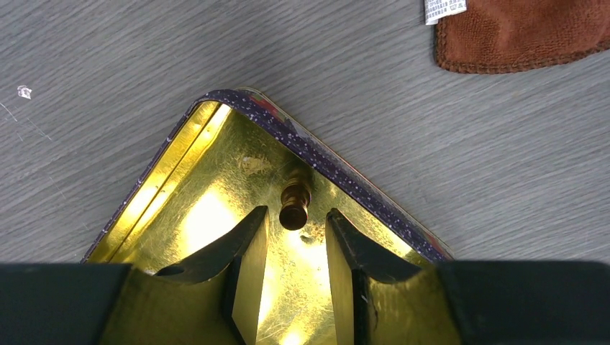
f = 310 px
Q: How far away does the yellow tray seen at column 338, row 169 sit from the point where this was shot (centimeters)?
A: That's 13.2 cm.
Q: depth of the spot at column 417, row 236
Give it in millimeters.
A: Estimated at 138 mm.
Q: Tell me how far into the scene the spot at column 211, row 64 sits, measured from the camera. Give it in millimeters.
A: Roughly 162 mm.
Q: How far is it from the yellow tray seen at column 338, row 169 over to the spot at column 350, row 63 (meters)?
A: About 0.063 m, straight-line.
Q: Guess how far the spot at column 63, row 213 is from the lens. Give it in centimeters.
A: Maybe 19.2 cm.
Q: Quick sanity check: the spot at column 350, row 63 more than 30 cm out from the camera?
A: Nope
